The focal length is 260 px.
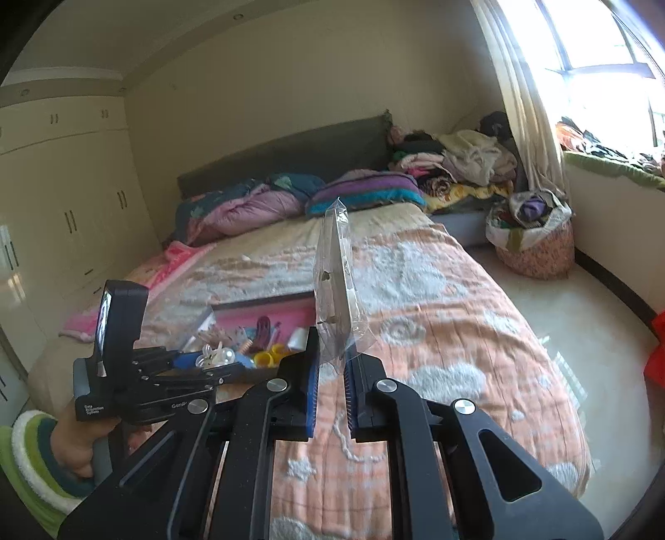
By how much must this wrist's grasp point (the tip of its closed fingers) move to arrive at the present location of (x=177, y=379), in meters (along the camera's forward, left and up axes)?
(0.043, 0.129, -0.054)

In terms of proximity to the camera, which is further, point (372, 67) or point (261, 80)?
point (261, 80)

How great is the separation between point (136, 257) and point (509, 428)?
323.8 centimetres

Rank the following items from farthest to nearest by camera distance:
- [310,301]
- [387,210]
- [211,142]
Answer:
[211,142], [387,210], [310,301]

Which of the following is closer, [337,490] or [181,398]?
[181,398]

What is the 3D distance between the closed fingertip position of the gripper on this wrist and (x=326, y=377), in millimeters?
256

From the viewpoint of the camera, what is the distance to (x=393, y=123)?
195.0 centimetres

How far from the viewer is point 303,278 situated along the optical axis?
2.305 ft

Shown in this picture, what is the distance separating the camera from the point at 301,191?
147.5 centimetres

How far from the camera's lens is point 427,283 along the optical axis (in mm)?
523

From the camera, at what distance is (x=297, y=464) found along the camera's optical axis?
0.23 m

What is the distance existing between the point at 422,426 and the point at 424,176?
1712 millimetres

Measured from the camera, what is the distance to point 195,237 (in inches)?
57.74

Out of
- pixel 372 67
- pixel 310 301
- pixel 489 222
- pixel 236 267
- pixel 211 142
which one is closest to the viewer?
pixel 310 301

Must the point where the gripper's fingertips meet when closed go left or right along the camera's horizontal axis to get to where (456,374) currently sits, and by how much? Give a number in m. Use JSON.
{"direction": "right", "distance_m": 0.173}

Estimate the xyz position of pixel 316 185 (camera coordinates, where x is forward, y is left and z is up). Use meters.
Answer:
(1.532, 0.088, 0.542)

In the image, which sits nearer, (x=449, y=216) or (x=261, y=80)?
(x=449, y=216)

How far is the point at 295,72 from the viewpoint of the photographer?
187.5 cm

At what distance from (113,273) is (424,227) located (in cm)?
284.4

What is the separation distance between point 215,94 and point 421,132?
2.07 meters

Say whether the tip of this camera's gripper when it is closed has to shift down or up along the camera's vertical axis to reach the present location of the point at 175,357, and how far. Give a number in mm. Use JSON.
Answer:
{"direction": "down", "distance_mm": 57}

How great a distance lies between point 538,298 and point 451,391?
116.6 centimetres

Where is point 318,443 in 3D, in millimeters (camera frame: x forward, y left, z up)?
(260, 14, -207)

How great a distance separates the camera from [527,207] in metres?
1.07

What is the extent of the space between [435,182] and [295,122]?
1452mm

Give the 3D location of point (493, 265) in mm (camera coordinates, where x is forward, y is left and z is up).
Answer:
(1361, -1017, 44)

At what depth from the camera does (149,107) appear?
197.7cm
